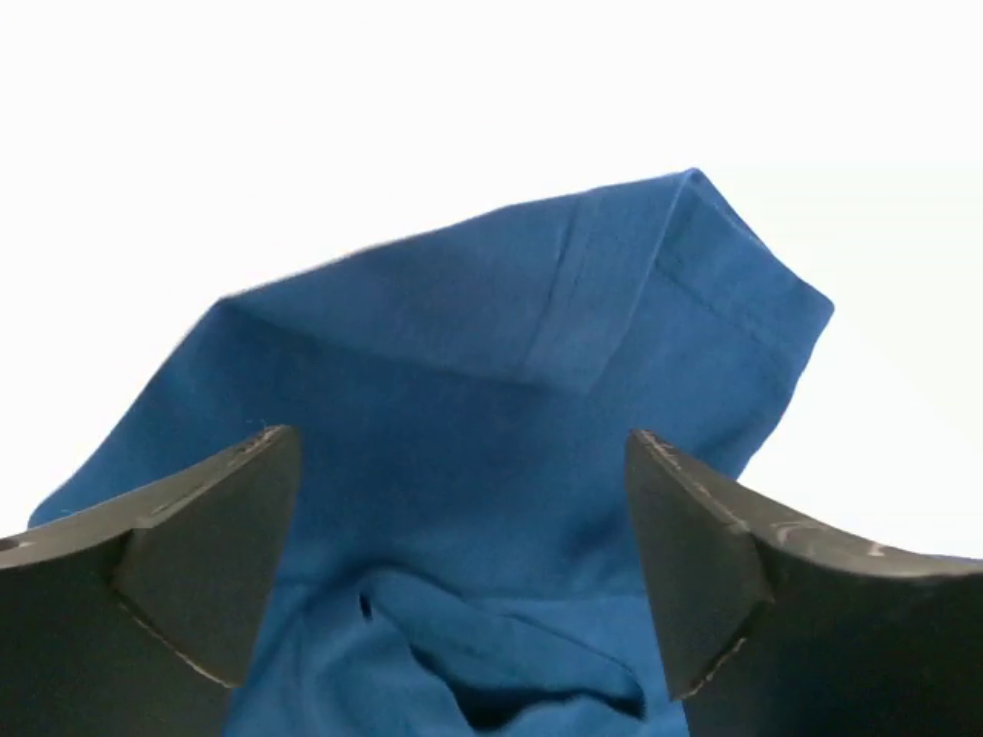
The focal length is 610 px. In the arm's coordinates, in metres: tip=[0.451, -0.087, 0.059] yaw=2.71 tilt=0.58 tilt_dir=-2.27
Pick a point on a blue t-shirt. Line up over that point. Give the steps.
Blue t-shirt: pixel (507, 383)
Spot straight below the gripper: (443, 392)
Offset right in the picture ≈ 0.020 m
Offset up in the picture ≈ 0.002 m
Picture right, in the arm's axes = (cos(yaw), sin(yaw)) = (cos(2.71), sin(2.71)) = (-0.908, 0.418)
Picture up, in the arm's axes = (-sin(yaw), cos(yaw)) = (-0.418, -0.908)
Move = offset right × picture right + offset up × picture up = 0.020 × (-0.908, 0.418) + 0.002 × (-0.418, -0.908) = (-0.019, 0.007) m
New position = tip + move = (0.451, -0.087) + (-0.019, 0.007) = (0.432, -0.080) m
Distance to move = √((-0.019)² + 0.007²) = 0.02025 m
Lined up before moving (within 0.02 m)? 0.02025 ≥ 0.02, so no
